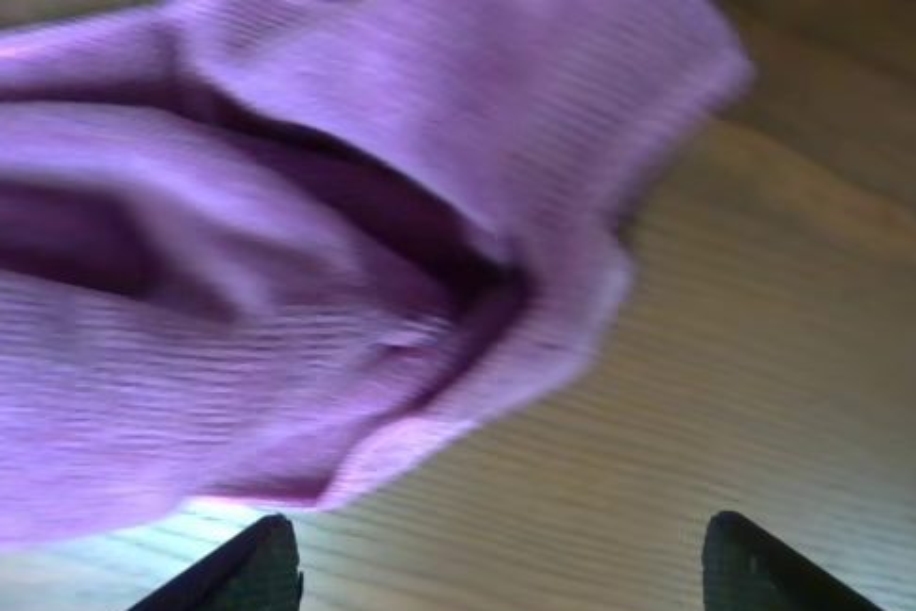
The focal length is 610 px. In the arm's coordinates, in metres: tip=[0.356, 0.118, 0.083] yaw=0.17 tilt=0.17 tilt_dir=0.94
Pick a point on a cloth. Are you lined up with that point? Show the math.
Cloth: pixel (261, 261)
Spot straight below the gripper: (458, 380)
Error right in the image: about -0.046 m
Error up in the image: about 0.036 m
Image right, in the arm's axes = (cos(yaw), sin(yaw)) = (cos(0.17), sin(0.17)) = (0.986, 0.169)
Image up, in the arm's axes = (-sin(yaw), cos(yaw)) = (-0.169, 0.986)
Move = error right * image right + error up * image up = -0.046 * (0.986, 0.169) + 0.036 * (-0.169, 0.986) = (-0.051, 0.028) m
Goal = tip + move = (0.356, 0.118) + (-0.051, 0.028) = (0.305, 0.146) m
Length of the move = sqrt((-0.051)^2 + 0.028^2) = 0.058 m
Lined up (within 0.02 m)? 0.058 >= 0.02, so no
